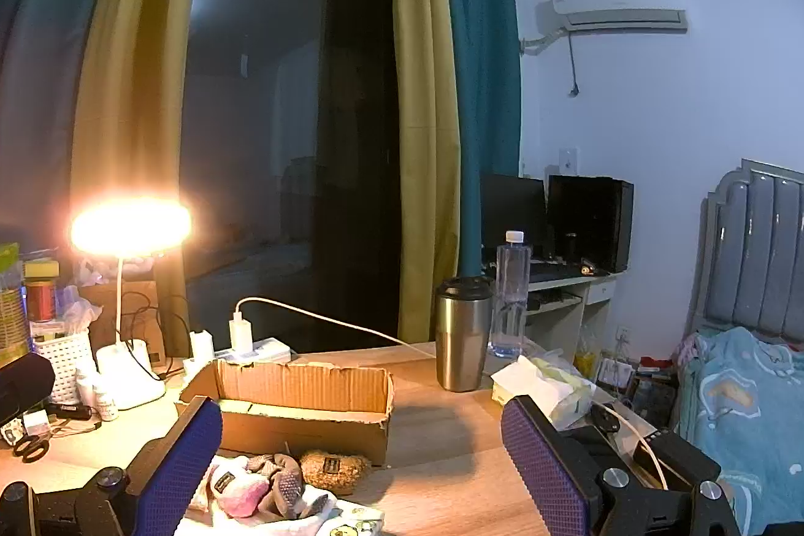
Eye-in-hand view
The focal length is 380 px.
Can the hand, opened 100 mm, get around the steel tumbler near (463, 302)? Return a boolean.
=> true
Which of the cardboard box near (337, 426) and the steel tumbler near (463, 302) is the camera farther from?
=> the steel tumbler
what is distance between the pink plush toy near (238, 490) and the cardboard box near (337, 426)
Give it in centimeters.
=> 12.4 cm
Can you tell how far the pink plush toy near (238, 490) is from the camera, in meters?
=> 0.315 m
